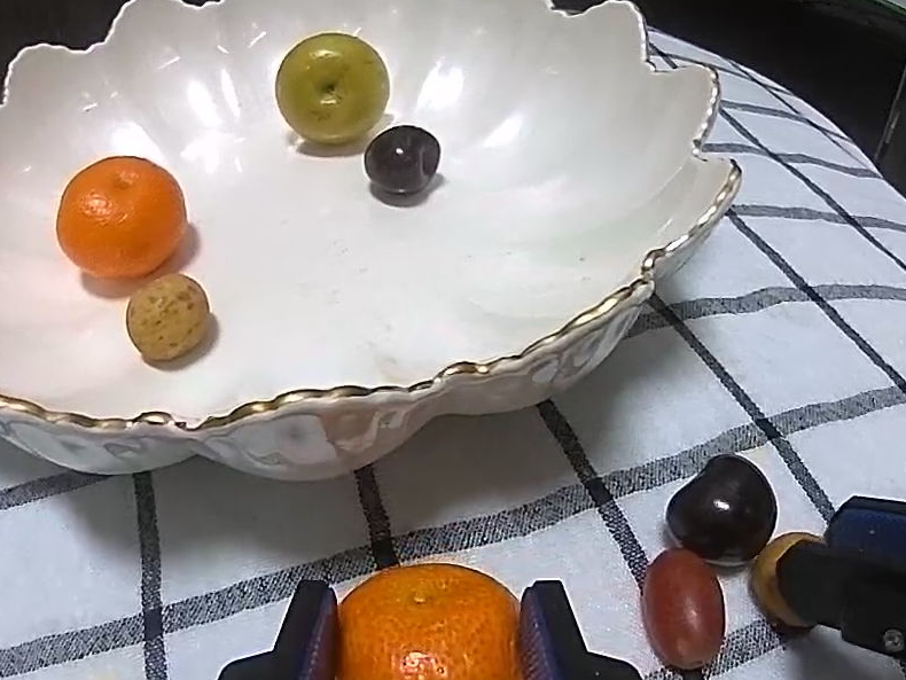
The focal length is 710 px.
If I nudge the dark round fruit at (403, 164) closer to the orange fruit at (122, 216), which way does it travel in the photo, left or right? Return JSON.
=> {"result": "left"}
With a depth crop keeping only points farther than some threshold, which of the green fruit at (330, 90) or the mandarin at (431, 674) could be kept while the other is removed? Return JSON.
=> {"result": "the green fruit"}
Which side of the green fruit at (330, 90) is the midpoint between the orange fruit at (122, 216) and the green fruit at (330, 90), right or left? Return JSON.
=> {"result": "left"}
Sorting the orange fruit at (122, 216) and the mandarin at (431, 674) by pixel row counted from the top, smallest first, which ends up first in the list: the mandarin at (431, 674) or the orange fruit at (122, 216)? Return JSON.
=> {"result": "the orange fruit"}
